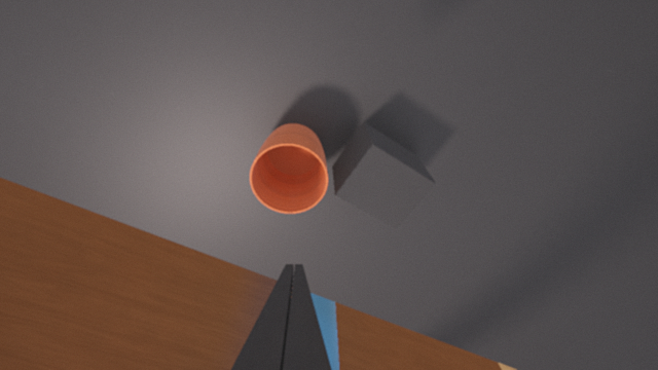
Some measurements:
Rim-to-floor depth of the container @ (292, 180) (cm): 6.7
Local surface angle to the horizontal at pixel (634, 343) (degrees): 0
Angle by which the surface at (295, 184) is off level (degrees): 84
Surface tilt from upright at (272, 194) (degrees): 2
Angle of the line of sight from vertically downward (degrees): 27
